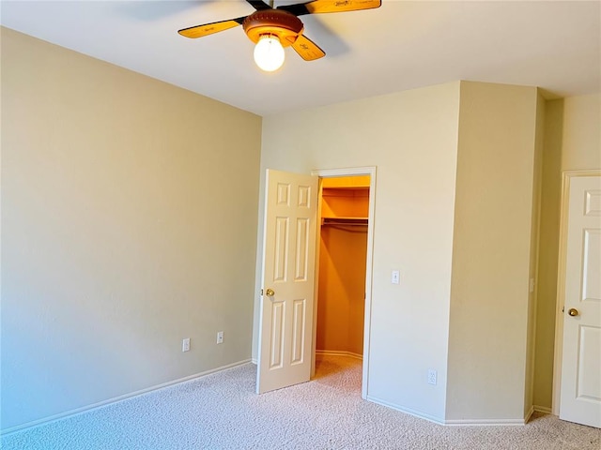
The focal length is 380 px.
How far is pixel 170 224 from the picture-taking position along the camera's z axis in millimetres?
3479

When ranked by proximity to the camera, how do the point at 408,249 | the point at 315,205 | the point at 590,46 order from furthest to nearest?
the point at 315,205, the point at 408,249, the point at 590,46

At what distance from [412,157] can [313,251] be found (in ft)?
4.43

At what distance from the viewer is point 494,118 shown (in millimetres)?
3061

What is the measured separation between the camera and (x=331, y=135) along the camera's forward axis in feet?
12.4

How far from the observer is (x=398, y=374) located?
129 inches

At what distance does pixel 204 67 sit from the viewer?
9.87ft

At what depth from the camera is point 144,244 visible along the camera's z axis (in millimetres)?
3291

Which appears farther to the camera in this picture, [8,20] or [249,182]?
[249,182]

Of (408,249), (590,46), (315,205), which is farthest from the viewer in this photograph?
(315,205)

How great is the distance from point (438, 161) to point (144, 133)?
2513 millimetres

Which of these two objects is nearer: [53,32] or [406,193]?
[53,32]

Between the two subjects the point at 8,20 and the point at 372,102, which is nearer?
the point at 8,20

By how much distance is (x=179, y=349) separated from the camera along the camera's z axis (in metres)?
3.58

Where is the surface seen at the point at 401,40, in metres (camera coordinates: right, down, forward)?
(0.65, -1.19, 2.43)

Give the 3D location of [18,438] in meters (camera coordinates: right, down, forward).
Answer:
(-1.90, 1.44, 2.54)

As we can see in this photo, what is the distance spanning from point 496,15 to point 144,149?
2.76 metres

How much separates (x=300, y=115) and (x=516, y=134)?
6.73 feet

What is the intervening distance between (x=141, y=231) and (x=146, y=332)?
898 mm

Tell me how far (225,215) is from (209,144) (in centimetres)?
74

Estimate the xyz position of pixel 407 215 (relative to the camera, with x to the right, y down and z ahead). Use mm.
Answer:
(925, -86, 3271)

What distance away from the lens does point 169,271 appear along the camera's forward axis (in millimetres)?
3482

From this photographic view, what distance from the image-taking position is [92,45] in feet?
8.94
